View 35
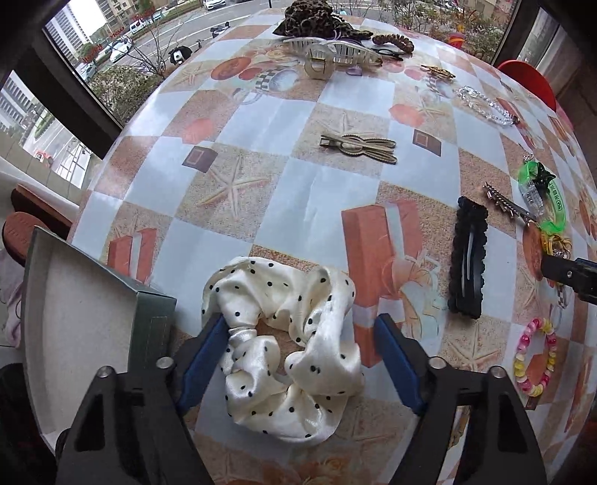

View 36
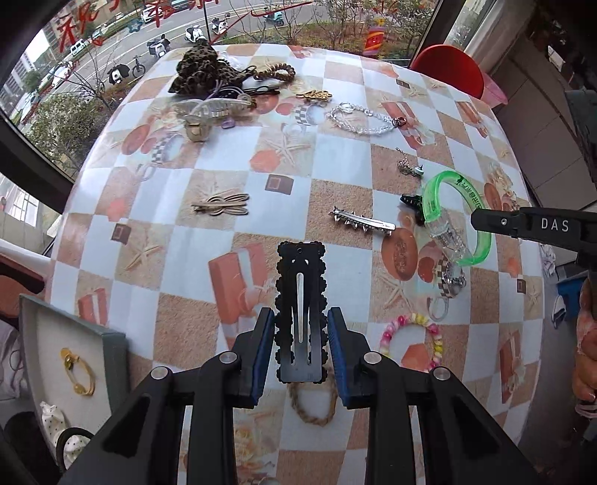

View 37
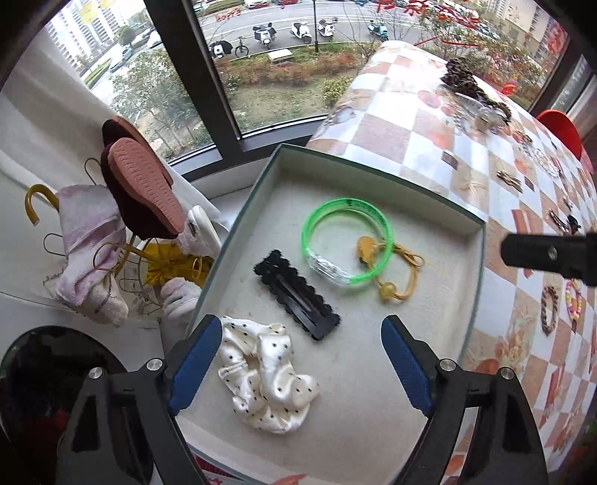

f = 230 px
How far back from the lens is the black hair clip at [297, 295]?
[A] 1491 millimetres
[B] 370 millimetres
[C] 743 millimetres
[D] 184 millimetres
[D]
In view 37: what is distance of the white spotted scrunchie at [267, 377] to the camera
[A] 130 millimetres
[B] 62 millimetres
[A]
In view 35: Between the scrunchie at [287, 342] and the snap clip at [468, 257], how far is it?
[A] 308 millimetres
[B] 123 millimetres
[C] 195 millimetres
[B]
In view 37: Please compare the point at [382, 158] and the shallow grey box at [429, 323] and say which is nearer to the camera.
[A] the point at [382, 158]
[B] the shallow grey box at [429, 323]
[B]
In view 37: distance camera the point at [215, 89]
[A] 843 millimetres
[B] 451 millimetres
[B]
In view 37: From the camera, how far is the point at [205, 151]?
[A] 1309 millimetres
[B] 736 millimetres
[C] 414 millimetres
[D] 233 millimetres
[B]
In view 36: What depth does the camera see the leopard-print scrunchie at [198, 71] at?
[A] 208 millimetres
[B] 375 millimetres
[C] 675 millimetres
[A]
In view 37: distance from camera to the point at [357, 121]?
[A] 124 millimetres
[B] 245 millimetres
[B]
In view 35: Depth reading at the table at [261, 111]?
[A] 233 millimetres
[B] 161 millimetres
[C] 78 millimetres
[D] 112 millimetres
[B]
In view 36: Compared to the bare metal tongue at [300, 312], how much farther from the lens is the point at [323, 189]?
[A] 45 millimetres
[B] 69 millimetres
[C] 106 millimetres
[C]
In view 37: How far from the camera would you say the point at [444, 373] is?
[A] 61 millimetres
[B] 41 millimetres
[A]
